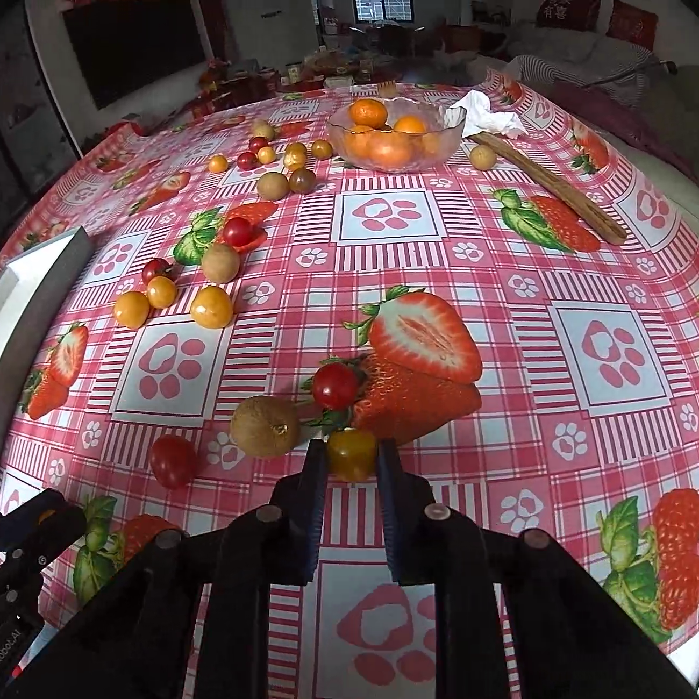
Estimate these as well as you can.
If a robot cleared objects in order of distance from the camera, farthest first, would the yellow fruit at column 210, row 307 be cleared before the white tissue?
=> No
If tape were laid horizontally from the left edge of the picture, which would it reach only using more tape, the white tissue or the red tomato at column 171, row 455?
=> The white tissue
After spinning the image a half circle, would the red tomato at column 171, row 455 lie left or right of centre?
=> Right
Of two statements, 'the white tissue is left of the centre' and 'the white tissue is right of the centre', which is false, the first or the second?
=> The first
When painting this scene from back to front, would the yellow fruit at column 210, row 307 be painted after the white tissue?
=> Yes
